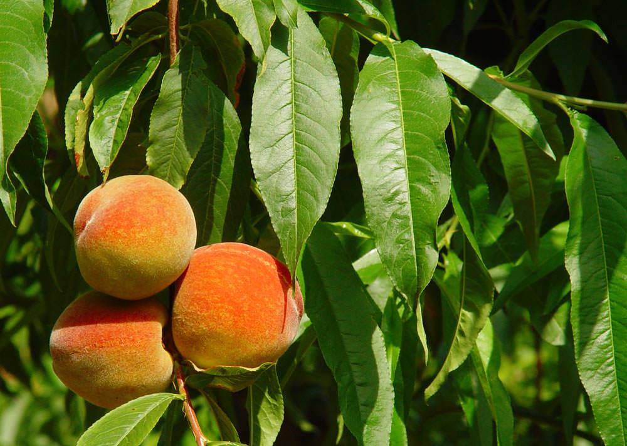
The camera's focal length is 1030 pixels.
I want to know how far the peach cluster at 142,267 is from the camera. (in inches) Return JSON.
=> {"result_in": 19.8}
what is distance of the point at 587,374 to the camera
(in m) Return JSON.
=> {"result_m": 0.562}
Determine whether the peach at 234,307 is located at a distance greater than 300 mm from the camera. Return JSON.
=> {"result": true}
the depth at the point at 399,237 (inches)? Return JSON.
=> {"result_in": 20.2}
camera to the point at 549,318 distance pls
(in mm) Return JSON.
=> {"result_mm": 706}
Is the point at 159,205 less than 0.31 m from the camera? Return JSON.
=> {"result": false}
